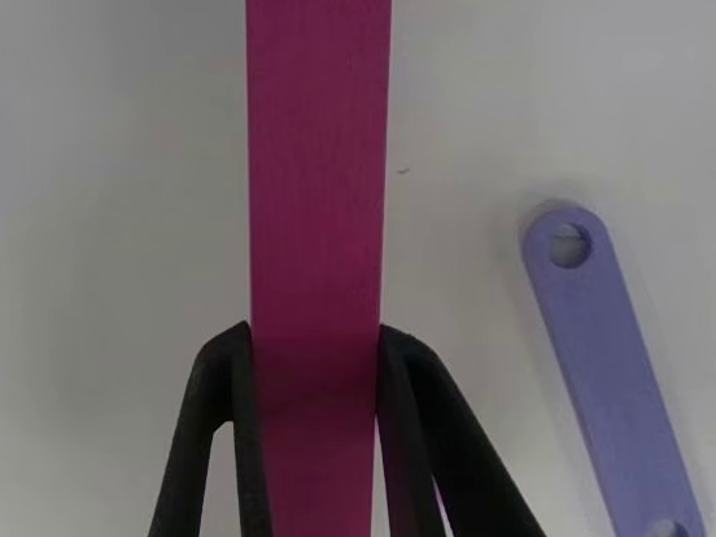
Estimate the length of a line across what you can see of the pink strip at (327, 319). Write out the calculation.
Actual size ≈ 1.8 cm
Opposite edges: (252, 319), (378, 319)
Size in the image = 378 - 252 = 126 px
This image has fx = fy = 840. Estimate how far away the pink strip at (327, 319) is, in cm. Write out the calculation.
Depth = focal length × actual size / size in the image = 840 × 1.8 / 126 = 12.0 cm
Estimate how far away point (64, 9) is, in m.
0.20
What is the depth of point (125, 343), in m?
0.20
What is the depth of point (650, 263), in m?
0.19
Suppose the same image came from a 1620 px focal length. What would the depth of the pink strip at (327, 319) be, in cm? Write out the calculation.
Depth = focal length × actual size / size in the image = 1620 × 1.8 / 126 = 23.1 cm
